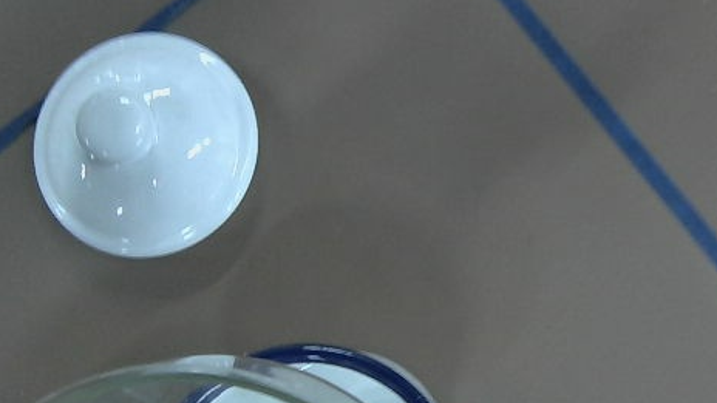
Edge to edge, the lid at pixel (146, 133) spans ten centimetres.
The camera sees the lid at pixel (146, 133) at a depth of thirty-one centimetres.
